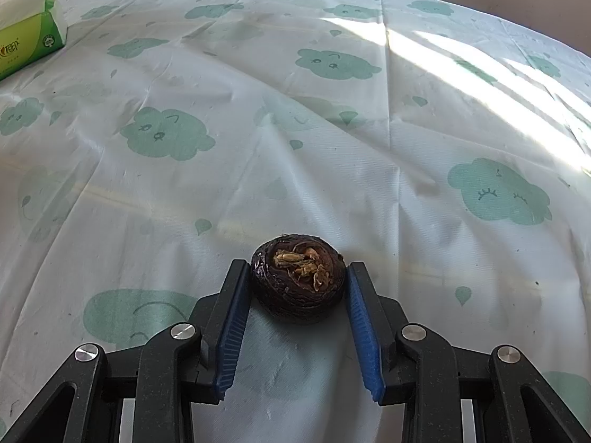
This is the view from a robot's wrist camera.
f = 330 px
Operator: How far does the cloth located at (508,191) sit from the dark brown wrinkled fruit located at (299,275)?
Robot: 131 millimetres.
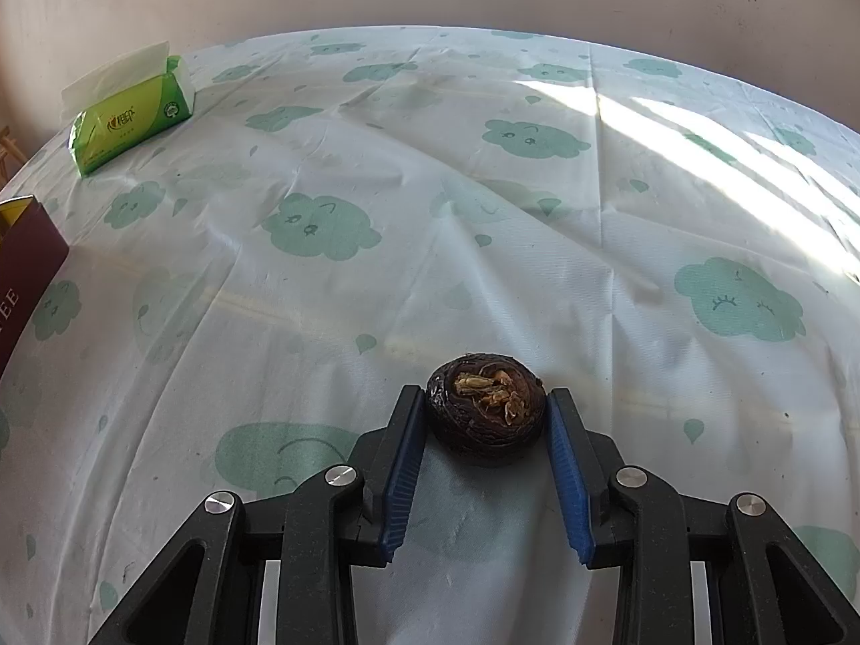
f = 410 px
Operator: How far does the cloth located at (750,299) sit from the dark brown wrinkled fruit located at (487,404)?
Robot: 131 millimetres.
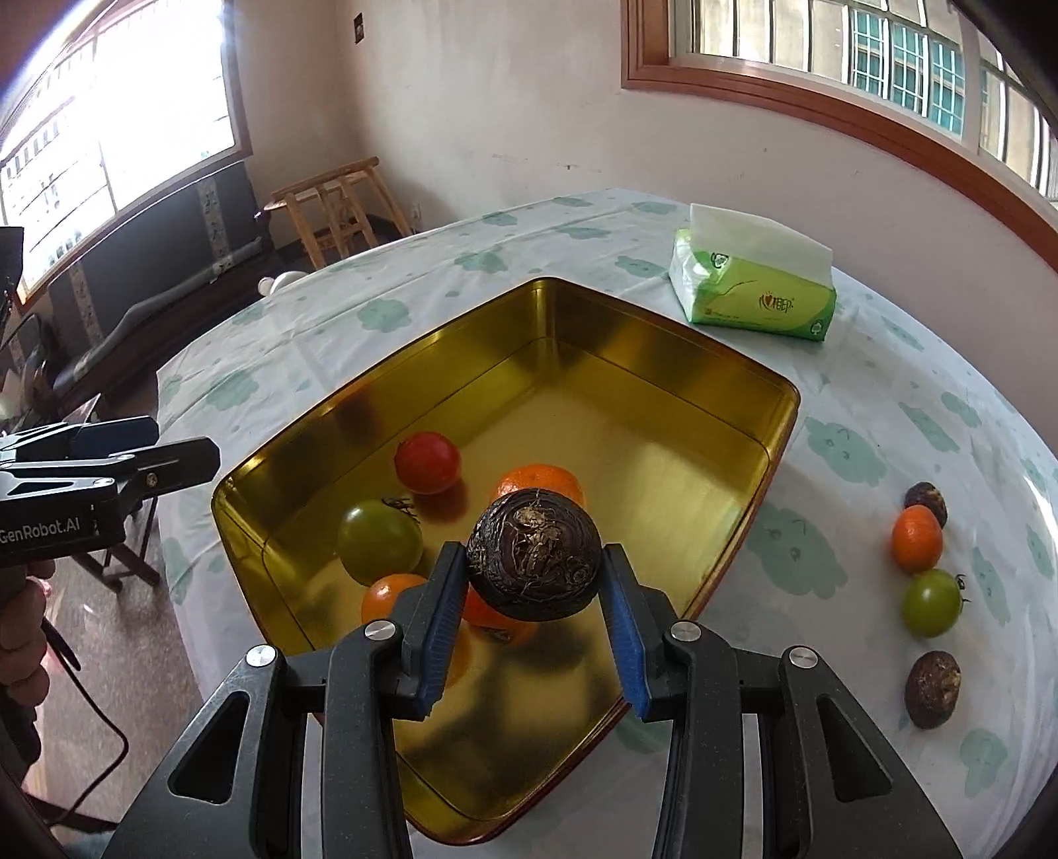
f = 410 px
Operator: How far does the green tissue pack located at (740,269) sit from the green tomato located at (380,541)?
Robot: 297 millimetres.
